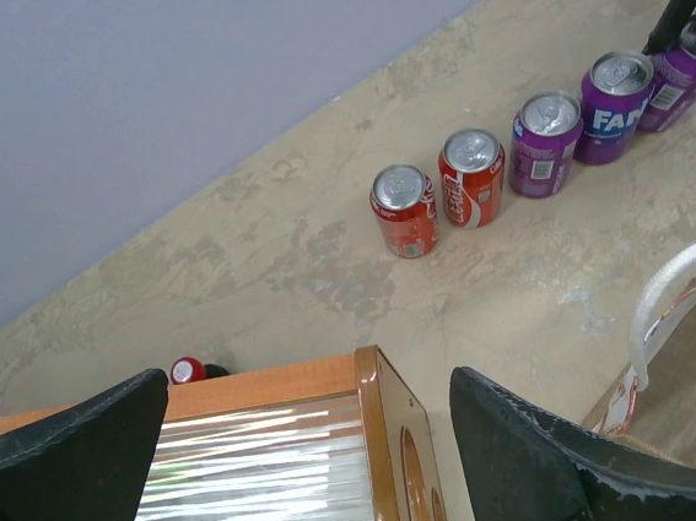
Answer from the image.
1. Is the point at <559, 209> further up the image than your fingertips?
Yes
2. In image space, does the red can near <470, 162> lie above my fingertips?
Yes
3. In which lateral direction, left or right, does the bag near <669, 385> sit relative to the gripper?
Right
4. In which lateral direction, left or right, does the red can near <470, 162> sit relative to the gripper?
Right
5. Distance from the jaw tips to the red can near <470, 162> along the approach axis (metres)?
About 0.326 m
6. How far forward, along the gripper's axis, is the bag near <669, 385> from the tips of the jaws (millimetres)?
About 158 mm
